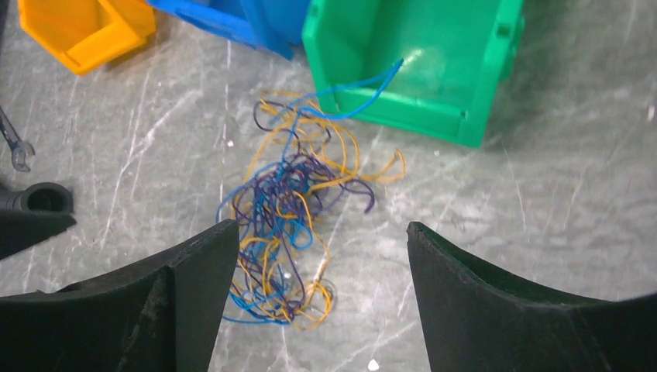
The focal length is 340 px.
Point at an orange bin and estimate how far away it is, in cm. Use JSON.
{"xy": [56, 23], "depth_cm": 38.1}
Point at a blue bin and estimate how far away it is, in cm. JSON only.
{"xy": [261, 23], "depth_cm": 23.9}
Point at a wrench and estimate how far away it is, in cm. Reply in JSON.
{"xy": [21, 149], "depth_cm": 50.2}
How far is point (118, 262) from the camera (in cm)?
41.5
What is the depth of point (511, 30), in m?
0.166
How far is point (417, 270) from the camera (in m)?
0.128
